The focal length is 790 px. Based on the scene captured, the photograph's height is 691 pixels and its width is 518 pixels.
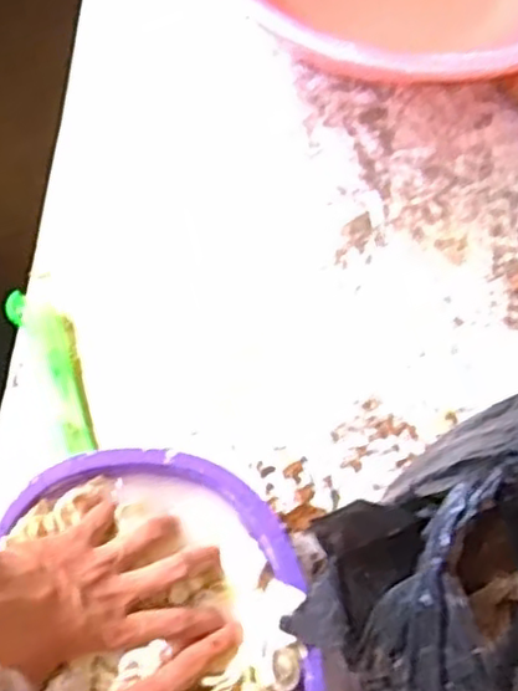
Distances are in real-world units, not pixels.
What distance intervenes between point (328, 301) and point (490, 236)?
0.152 metres

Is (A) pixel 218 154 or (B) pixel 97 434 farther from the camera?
(A) pixel 218 154

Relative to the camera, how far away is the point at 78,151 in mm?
683

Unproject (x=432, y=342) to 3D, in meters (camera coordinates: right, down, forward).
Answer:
(0.137, -0.002, 0.666)

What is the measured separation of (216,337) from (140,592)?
234 millimetres

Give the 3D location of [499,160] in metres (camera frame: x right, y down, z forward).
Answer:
(0.205, -0.159, 0.726)

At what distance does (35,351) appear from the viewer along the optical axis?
610 mm

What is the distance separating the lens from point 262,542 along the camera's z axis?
0.530 meters

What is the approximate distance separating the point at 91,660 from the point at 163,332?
26.6 centimetres

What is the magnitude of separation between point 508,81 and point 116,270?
386 mm

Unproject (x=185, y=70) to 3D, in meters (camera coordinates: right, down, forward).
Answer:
(-0.068, -0.249, 0.719)

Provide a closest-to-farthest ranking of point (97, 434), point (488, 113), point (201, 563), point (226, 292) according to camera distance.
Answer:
point (201, 563), point (97, 434), point (226, 292), point (488, 113)

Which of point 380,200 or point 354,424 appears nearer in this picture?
point 354,424

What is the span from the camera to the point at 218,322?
2.159 ft

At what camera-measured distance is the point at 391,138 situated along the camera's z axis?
716 millimetres

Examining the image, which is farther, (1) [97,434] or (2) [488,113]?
(2) [488,113]

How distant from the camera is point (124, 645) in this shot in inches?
18.82

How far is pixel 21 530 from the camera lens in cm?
50.2

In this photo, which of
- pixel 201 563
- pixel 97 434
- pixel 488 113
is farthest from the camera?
pixel 488 113

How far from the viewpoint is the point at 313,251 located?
675mm

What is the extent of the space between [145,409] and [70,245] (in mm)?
156

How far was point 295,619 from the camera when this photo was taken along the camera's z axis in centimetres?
41.3

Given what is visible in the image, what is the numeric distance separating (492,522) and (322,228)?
0.913 feet
